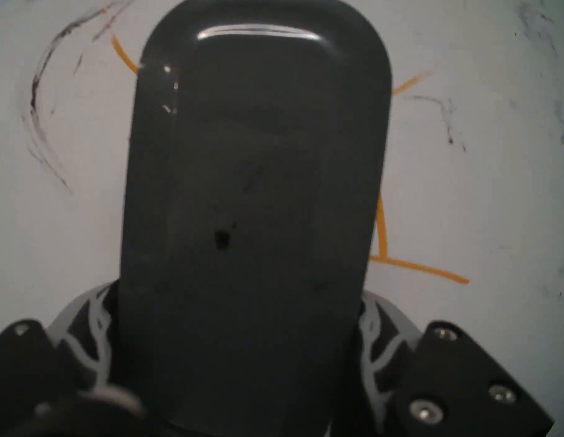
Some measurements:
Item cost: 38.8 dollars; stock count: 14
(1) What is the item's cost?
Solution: 38.8 dollars
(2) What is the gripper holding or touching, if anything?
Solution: A dark grey oblong object
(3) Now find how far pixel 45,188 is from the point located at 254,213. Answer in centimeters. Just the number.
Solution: 7.9
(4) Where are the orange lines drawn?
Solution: The orange lines are on the white surface.
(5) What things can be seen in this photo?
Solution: A dark grey rounded object, gripper fingers with screws, and a pale surface with orange lines and dark smudges are in view.
